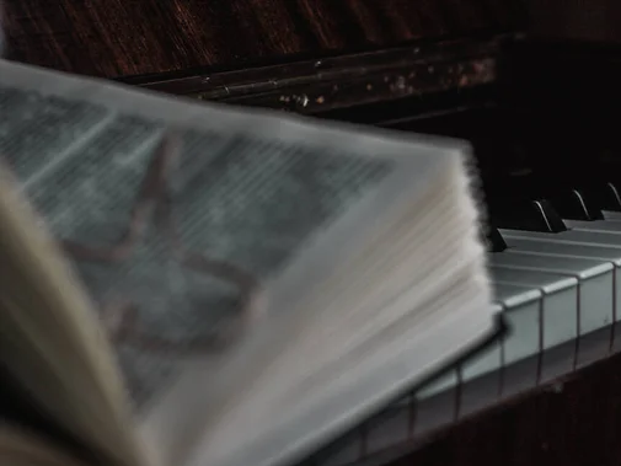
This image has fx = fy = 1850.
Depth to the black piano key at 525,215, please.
104.2 cm.
